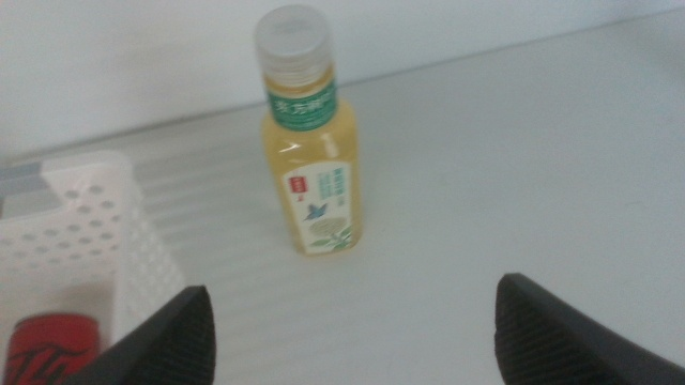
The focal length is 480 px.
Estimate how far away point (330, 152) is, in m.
0.289
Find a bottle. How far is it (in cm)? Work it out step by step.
Pixel: (307, 124)
Opposite edges: (261, 133), (355, 125)
Size in the image = sqrt((355 - 261)**2 + (133 - 125)**2) = 94 px
Real size ~ 5.8 cm
Depth = focal length * real size / size in the image = 480 * 5.8 / 94 = 29.6 cm
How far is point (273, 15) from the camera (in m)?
0.261
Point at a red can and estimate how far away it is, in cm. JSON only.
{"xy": [56, 338], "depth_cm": 32.7}
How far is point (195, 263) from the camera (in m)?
0.412
